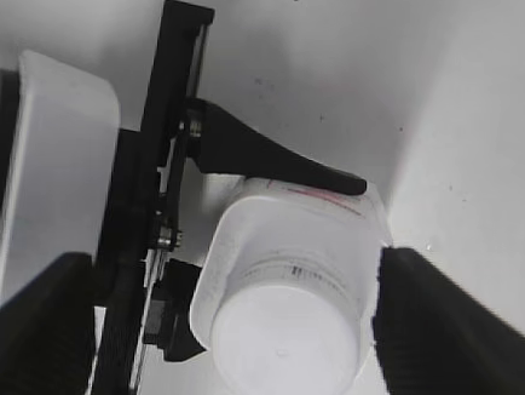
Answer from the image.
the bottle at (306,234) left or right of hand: right
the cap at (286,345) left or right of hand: right
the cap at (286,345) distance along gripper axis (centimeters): 2
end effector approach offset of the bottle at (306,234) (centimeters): 5
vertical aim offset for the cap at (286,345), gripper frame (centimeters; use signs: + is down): 3
